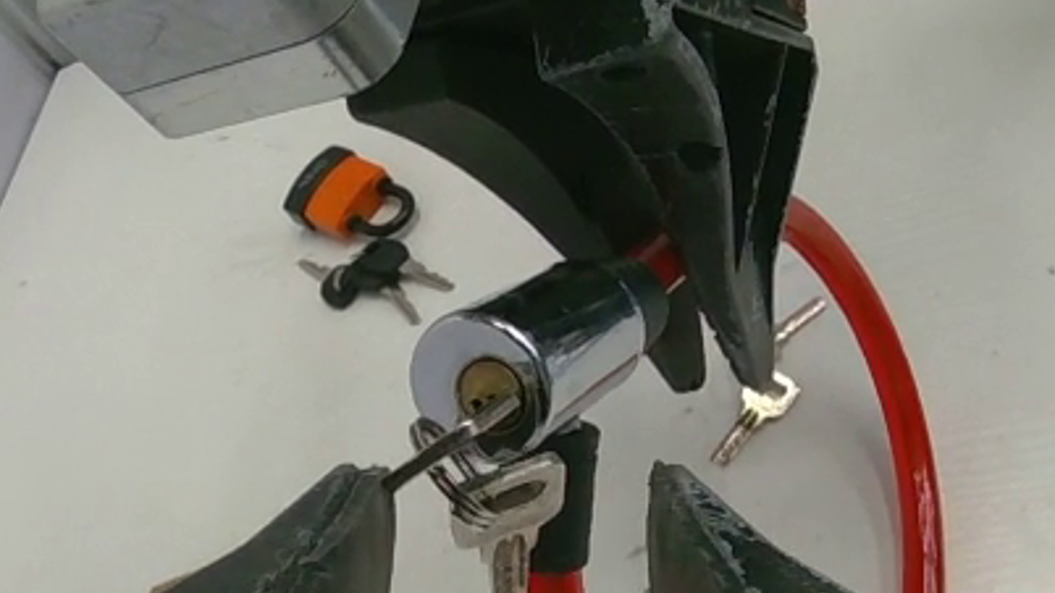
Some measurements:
Looking at the picture, what's the actual width of the cylinder at (528, 358)?
Options: 2 cm | 4 cm
-> 2 cm
I want the one farther from the camera, the loose key at (759, 415) or the cylinder at (528, 358).
Options: the loose key | the cylinder
-> the loose key
How far apart are the orange padlock at (355, 195) and the loose key at (759, 415) in real space, point to point?
Options: 25 cm | 14 cm
-> 25 cm
What is the direct line distance between the cylinder at (528, 358) and the keys at (499, 497)?
Options: 4 cm | 6 cm | 2 cm | 10 cm
-> 2 cm
